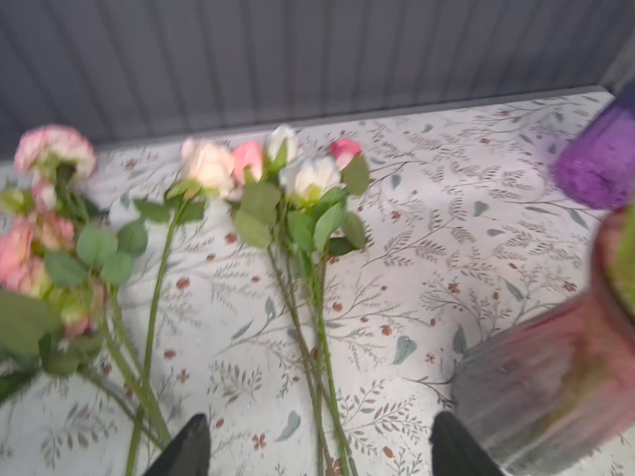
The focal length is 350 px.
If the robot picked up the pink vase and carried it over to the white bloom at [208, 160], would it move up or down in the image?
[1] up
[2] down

[1]

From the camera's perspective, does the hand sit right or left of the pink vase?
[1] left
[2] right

[1]

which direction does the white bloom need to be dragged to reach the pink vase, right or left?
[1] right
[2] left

[1]

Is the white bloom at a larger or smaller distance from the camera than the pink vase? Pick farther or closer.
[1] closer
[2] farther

[2]

